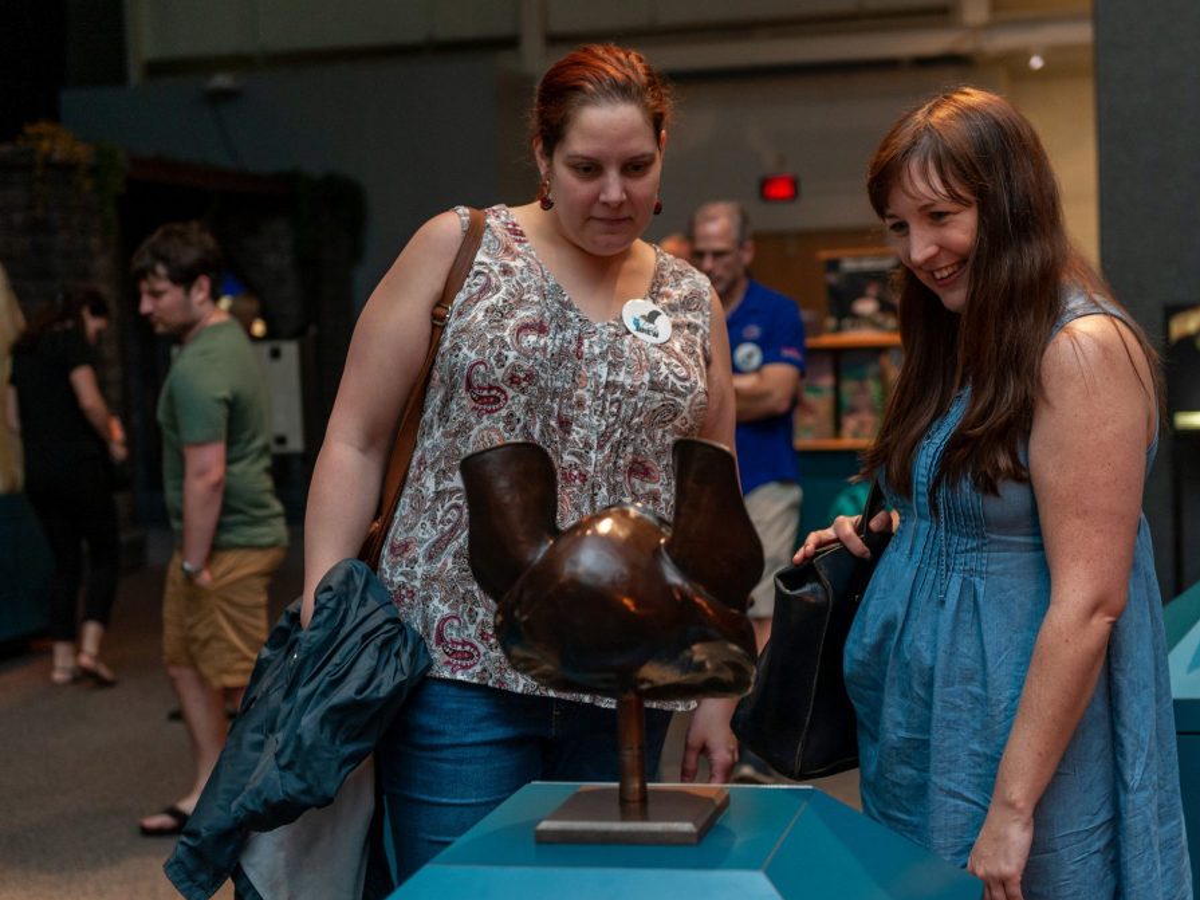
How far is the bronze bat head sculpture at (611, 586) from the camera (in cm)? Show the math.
Endpoints: (469, 561), (764, 561)
True span ≈ 24.0 cm
Apparent span = 764 - 469 = 295 px
Focal length ≈ 1600 px
Distance from the camera = focal length × true span / apparent span = 1600 × 24.0 / 295 = 130.2 cm
